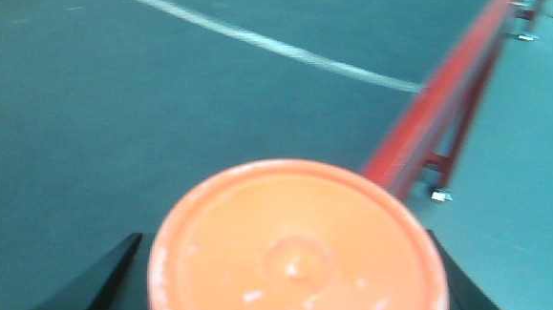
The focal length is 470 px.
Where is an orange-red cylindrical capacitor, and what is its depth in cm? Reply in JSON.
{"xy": [299, 268], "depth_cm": 9.1}
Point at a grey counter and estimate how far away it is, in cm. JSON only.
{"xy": [171, 111], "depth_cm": 66.6}
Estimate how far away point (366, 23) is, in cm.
88.1
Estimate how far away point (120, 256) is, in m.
0.106
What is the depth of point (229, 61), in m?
0.773
